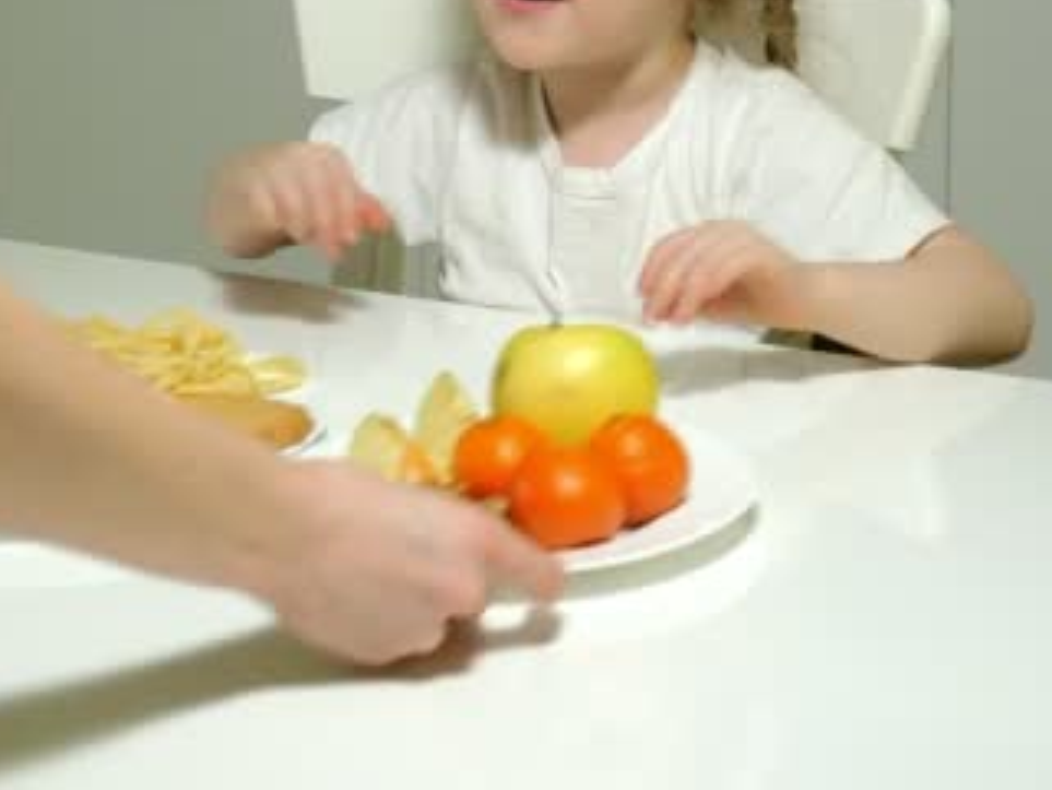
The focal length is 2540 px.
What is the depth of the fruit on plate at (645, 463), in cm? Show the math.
Edge pixels: (621, 414), (666, 514)
Actual size: about 5.2 cm
Size in the image = sqrt((666 - 621)^2 + (514 - 414)^2) = 110 px
Depth = focal length * actual size / size in the image = 2540 * 5.2 / 110 = 120.1 cm
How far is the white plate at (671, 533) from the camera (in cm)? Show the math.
Edge pixels: (706, 432), (568, 575)
Actual size: about 9.5 cm
Size in the image = sqrt((706 - 568)^2 + (575 - 432)^2) = 199 px
Depth = focal length * actual size / size in the image = 2540 * 9.5 / 199 = 121.3 cm
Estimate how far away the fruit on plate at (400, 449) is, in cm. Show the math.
Edge pixels: (352, 434), (442, 477)
Actual size: about 5.0 cm
Size in the image = sqrt((442 - 352)^2 + (477 - 434)^2) = 100 px
Depth = focal length * actual size / size in the image = 2540 * 5.0 / 100 = 127.0 cm
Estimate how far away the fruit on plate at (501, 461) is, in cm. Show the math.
Edge pixels: (518, 418), (463, 493)
Actual size: about 4.5 cm
Size in the image = sqrt((518 - 463)^2 + (493 - 418)^2) = 93 px
Depth = focal length * actual size / size in the image = 2540 * 4.5 / 93 = 122.9 cm
